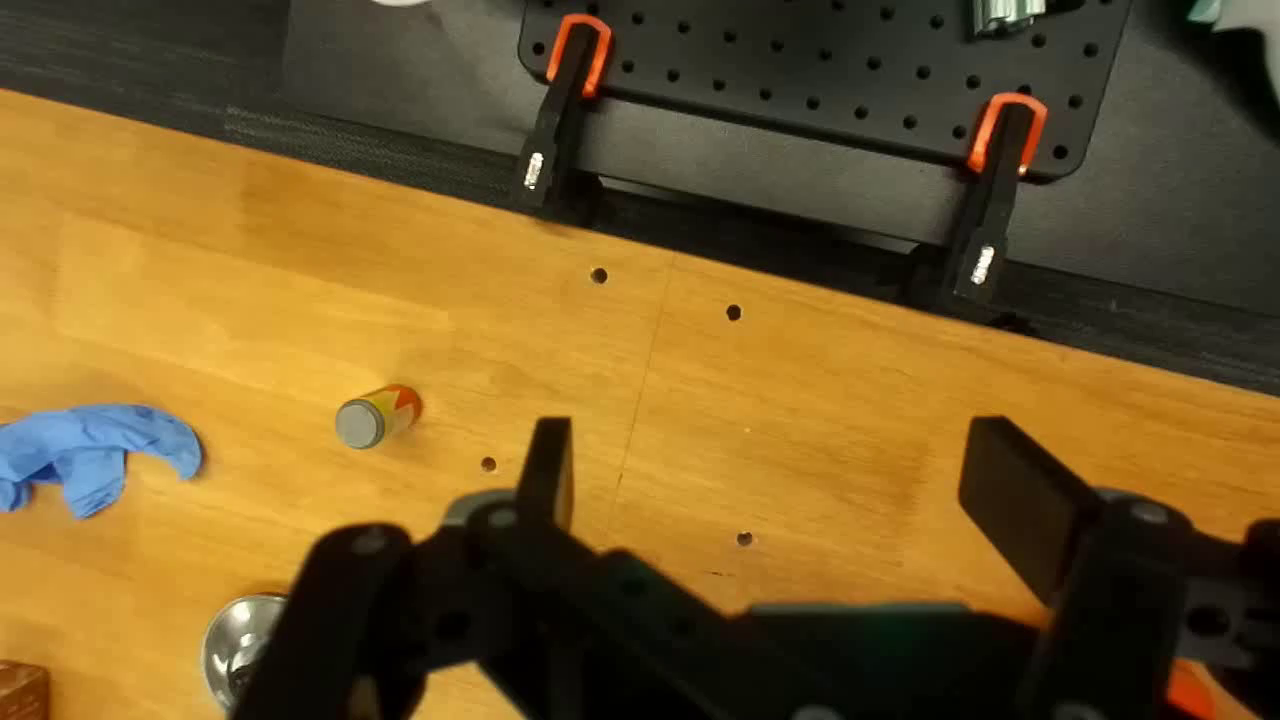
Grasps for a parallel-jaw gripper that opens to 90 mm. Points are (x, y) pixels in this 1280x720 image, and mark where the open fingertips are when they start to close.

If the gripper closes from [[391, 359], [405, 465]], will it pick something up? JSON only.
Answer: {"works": true}

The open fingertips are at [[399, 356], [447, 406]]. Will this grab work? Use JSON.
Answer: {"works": false, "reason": "misses"}

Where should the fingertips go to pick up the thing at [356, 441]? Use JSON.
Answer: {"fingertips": [[371, 375], [400, 455]]}

